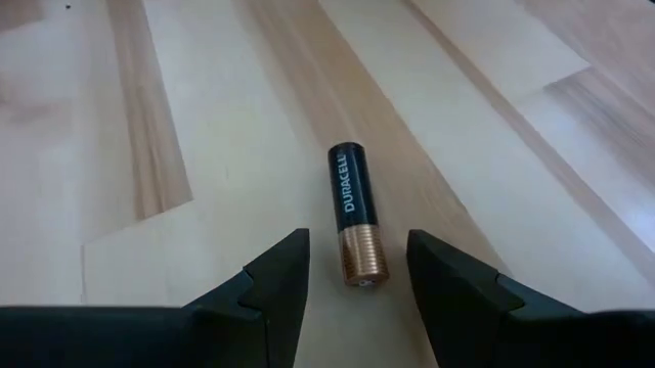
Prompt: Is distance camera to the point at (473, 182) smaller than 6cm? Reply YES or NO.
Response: NO

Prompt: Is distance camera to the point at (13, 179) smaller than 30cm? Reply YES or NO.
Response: YES

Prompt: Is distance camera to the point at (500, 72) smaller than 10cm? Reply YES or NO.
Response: NO

